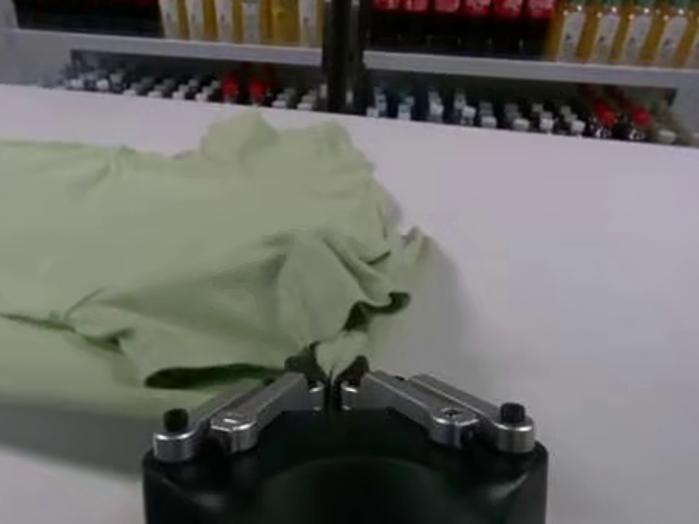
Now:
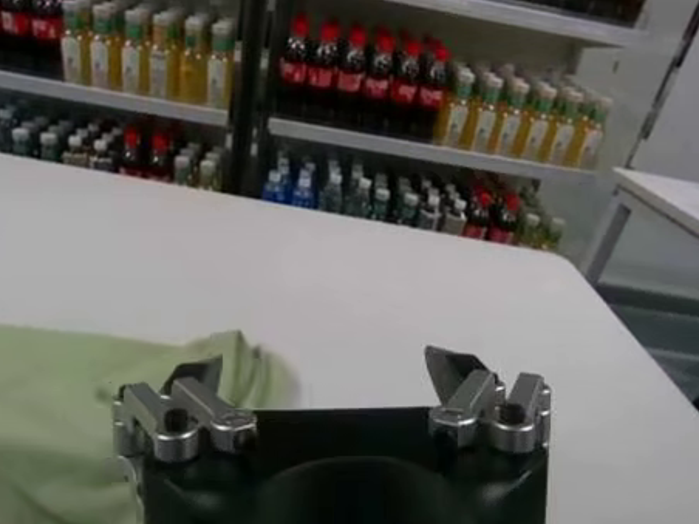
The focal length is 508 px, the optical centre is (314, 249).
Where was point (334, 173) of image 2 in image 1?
[435, 104]
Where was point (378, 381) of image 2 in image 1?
[500, 270]
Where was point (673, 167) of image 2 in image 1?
out of view
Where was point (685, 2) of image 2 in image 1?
out of view
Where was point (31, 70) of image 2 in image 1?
[135, 31]
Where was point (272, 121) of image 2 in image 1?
[367, 54]
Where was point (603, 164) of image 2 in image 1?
out of view
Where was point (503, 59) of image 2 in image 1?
out of view
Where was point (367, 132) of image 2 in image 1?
[469, 55]
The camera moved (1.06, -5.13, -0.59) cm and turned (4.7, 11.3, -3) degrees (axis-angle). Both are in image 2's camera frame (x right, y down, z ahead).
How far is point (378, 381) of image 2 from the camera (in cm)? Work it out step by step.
Match in image 1: (500, 270)
Lens distortion: small
Without the rotation = (500, 270) rotated by (-4.7, -11.3, 3) degrees = (391, 317)
Shift in y = 317 - 381 = -64 px
Pixels from centre = 317 - 249 = 68 px
Depth = (focal length · move down - pixels from centre · move ahead) / shift = (508 · (-5.13) - 68 · (-0.59)) / (-64) = (-2606.04 - (-40.12)) / (-64) = -2565.92 / (-64) = 40.1 cm
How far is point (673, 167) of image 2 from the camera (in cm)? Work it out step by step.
Match in image 1: out of view, so can't triangulate
Estimated depth ≈ 200.8 cm
